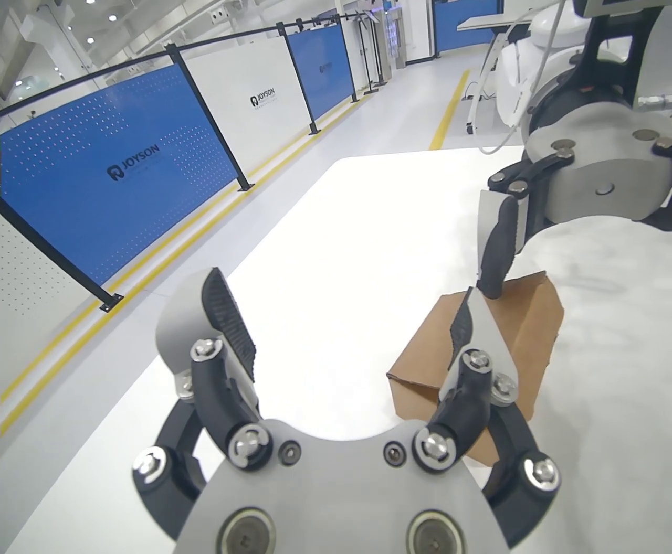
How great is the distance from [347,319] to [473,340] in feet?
0.719

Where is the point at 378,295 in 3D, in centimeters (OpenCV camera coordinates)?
(4.6, 2.3, 31.9)

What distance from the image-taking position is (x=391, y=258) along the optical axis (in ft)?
1.180

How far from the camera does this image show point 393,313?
29.6 centimetres

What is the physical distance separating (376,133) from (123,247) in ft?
8.084

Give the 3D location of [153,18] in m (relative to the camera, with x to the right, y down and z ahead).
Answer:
(-2.635, -3.583, 3.090)

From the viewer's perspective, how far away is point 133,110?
1.507 m

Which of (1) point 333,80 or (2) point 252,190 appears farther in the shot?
(1) point 333,80

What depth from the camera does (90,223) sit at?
142.2 cm

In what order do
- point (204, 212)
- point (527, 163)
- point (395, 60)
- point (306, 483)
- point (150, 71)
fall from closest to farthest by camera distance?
point (306, 483) < point (527, 163) < point (150, 71) < point (204, 212) < point (395, 60)

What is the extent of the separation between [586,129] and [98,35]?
5135mm

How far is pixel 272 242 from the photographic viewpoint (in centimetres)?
47.0

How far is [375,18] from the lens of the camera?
3.754 meters

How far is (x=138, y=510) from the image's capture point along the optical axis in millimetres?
211

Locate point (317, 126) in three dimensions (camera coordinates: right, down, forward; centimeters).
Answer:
(-32.8, -200.0, 328.5)

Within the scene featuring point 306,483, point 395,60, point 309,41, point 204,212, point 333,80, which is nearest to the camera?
point 306,483

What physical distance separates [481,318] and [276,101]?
3.144 meters

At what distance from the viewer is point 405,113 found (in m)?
2.837

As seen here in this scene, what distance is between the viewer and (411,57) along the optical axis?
14.786ft

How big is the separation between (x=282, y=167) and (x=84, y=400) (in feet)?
7.659

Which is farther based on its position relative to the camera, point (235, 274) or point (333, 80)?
point (333, 80)

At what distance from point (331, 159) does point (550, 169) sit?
250.4 centimetres

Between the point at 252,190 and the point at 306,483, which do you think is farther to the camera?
the point at 252,190
